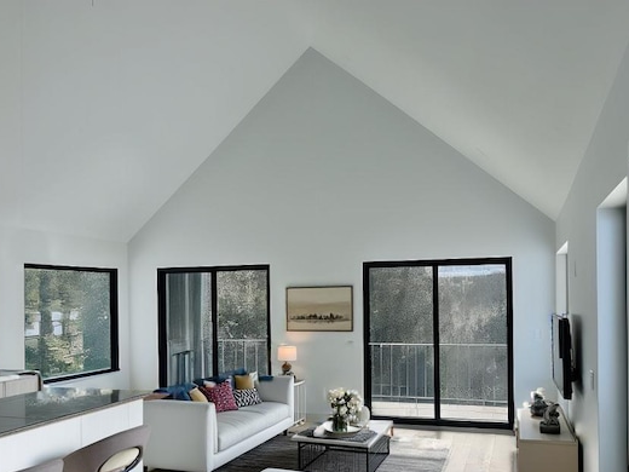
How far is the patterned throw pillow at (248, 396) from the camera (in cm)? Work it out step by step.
Endpoints: (234, 399), (258, 394)
Real size ~ 28.4 cm
Size in pixels = sqrt((258 - 234)**2 + (399 - 394)**2) = 25 px
Focal length ~ 560 px
Depth = focal length * real size / size in pixels = 560 * 28.4 / 25 = 636.2 cm
